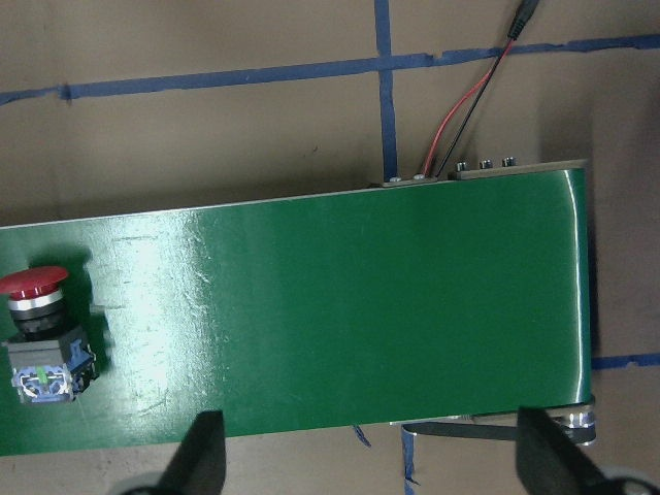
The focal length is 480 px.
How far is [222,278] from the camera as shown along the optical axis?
0.300 m

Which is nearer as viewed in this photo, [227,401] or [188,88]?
[227,401]

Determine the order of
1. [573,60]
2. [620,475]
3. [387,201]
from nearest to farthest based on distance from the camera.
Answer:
[387,201] < [573,60] < [620,475]

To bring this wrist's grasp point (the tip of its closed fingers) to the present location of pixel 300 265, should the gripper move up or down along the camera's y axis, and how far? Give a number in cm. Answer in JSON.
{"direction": "up", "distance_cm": 4.6}

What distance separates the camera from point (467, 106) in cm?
35.0

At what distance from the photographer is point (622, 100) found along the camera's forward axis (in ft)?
1.138

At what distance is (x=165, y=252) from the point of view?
0.298 meters

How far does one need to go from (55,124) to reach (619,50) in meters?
0.415

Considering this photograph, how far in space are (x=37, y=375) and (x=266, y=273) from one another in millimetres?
149

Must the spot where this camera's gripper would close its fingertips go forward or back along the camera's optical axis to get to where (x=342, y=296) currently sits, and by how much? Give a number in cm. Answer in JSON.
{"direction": "forward", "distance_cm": 14.0}

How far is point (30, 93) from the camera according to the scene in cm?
35.2

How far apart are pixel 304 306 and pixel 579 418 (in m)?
0.190

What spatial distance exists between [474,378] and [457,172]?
13.1cm

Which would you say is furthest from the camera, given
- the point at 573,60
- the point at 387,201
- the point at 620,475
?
the point at 620,475

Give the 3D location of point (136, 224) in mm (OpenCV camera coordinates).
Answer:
(-120, -14, 295)

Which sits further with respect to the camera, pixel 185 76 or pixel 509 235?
pixel 185 76

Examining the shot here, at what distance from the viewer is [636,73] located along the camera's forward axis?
34.4 cm

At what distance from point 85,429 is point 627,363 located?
1.311 ft

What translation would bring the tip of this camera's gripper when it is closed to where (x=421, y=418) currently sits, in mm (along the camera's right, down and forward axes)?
(46, 52, 149)

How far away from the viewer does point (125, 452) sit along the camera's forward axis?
1.283 ft

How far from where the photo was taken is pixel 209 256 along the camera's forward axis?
29.8 centimetres

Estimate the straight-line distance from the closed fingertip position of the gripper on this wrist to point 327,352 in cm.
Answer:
14.6

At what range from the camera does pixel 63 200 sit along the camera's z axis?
0.362 m

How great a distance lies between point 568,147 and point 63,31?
378 millimetres

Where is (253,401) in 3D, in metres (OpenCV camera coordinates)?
(-0.051, 0.100, 0.310)

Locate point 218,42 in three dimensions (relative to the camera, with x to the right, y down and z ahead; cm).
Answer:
(-8.2, -14.8, 34.6)

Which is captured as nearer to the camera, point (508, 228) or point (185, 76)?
point (508, 228)
